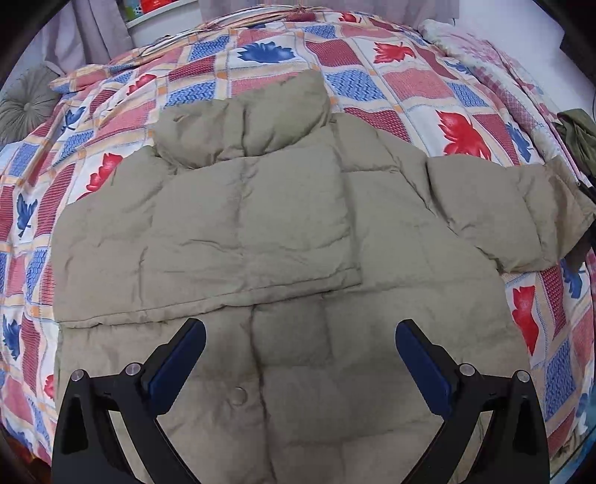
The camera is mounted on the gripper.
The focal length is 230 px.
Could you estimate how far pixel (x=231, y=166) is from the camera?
That's 21.0 centimeters.

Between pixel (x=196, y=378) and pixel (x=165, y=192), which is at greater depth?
Pixel (x=165, y=192) is farther.

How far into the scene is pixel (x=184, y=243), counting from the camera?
It's about 18.3 centimeters away.

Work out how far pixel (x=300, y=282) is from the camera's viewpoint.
Somewhere near 18.3 centimeters.

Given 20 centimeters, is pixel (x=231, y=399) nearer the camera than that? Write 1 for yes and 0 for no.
1

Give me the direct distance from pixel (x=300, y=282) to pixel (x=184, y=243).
Roughly 10.6 centimeters in a straight line.

